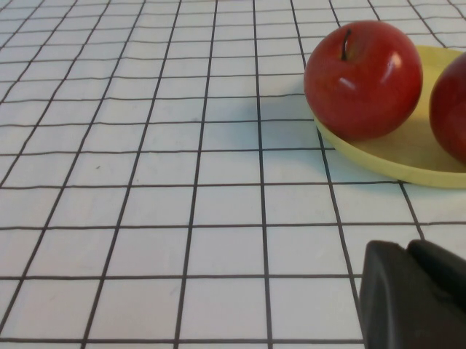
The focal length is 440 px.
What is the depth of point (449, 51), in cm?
39.5
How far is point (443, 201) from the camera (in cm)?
28.9
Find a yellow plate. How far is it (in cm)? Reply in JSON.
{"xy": [408, 155], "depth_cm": 32.3}
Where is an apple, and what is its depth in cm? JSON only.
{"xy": [362, 72], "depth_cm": 29.1}
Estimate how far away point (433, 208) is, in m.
0.285
